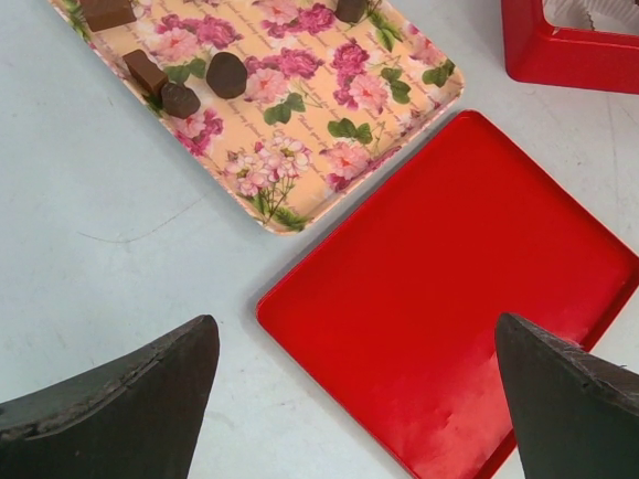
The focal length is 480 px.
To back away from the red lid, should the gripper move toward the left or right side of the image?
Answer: left
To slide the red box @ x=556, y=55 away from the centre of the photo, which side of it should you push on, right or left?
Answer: left
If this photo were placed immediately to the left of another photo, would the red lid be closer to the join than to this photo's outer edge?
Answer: yes
